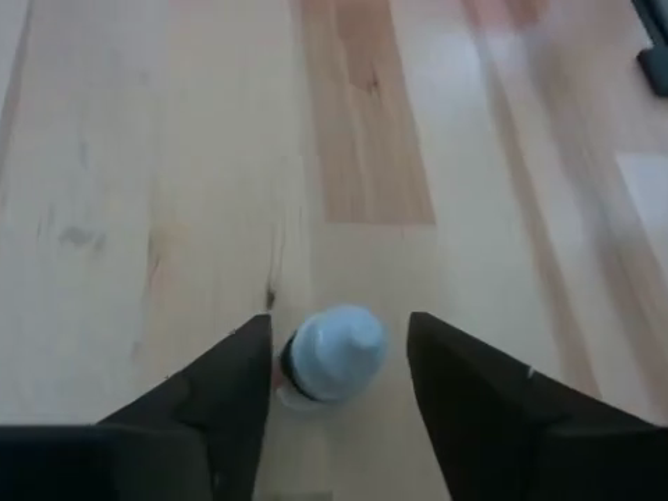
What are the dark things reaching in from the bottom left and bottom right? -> the gripper's fingers
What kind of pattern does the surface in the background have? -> wood grain with dark knots
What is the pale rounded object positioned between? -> two black gripper fingers
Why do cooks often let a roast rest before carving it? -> Resting helps the meat hold on to its juices when it is cut.
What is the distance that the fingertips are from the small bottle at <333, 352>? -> 0.015m.
